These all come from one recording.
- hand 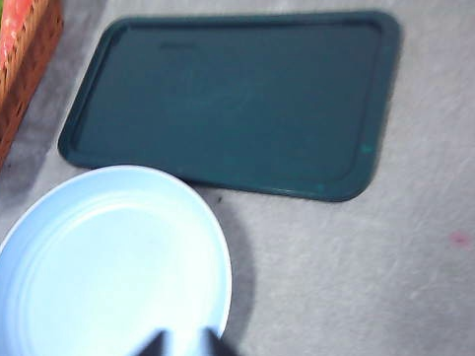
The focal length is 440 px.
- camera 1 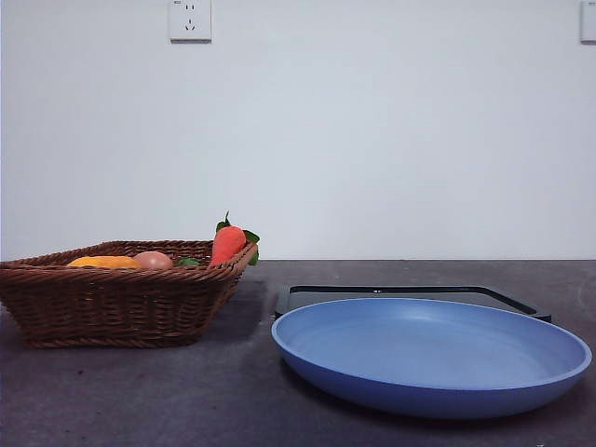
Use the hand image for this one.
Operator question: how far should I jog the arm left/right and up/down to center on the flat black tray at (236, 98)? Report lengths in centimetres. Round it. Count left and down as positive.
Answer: -4, -4
